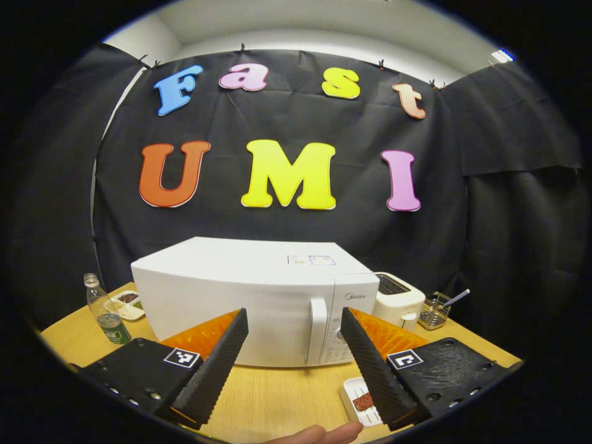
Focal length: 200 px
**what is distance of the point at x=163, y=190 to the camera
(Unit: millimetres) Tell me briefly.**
Looks like 629 mm.

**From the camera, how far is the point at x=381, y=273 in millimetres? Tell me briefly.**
511 mm.

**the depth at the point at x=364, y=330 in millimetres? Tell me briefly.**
104 mm, roughly.

